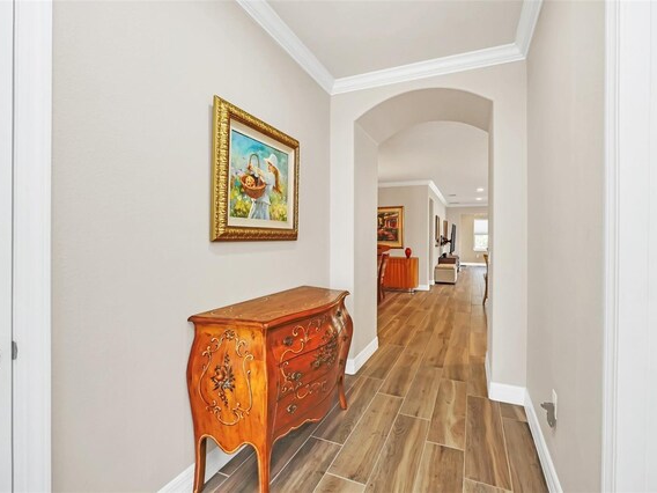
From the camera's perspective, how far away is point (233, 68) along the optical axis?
166cm

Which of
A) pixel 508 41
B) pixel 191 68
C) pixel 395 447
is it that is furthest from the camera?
pixel 508 41

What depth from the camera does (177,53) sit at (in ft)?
4.41

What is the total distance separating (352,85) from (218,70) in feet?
4.70

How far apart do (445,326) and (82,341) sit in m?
3.97

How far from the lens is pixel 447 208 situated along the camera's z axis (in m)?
13.3

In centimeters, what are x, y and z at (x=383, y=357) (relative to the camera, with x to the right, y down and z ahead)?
(56, 111, 304)

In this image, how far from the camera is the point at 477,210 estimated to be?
42.1 feet

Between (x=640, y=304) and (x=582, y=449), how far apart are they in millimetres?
613

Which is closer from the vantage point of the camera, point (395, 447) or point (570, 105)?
point (570, 105)

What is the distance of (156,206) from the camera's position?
125 centimetres

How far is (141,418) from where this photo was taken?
1.20 meters

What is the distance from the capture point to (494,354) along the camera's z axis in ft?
7.26

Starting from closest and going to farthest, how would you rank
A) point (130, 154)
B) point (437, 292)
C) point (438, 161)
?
point (130, 154), point (438, 161), point (437, 292)

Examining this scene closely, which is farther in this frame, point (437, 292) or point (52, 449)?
point (437, 292)

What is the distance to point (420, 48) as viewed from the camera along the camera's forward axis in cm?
220

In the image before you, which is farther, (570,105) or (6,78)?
(570,105)

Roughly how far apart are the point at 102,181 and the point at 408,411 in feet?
6.99

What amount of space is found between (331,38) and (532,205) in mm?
1755

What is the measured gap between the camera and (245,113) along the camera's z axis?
167cm

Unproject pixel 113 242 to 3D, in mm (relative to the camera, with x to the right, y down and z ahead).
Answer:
(-762, -14, 1100)

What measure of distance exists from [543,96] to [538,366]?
4.94ft

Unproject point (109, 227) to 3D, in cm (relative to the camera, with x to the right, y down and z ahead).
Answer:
(-77, -7, 109)
